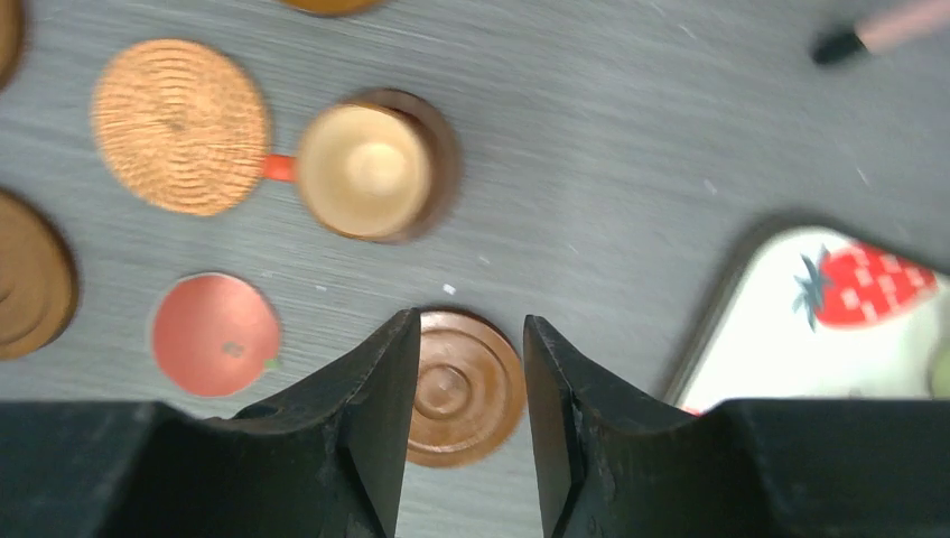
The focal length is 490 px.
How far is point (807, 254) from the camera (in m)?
0.30
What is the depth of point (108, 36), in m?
0.27
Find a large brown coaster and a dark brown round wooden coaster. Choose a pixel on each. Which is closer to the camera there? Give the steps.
Large brown coaster: at (179, 111), depth ≈ 27.5 cm
Dark brown round wooden coaster: at (469, 387), depth ≈ 31.4 cm
Compare the depths: 27.5 < 31.4
Answer: large brown coaster
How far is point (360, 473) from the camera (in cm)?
7.7
